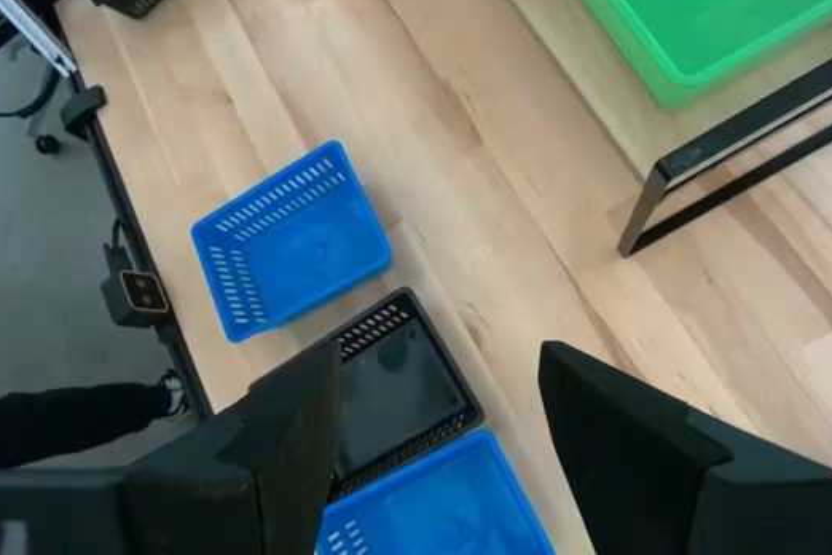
| measured fingertip distance to the black basket @ <396, 381> | 33.2 cm. |
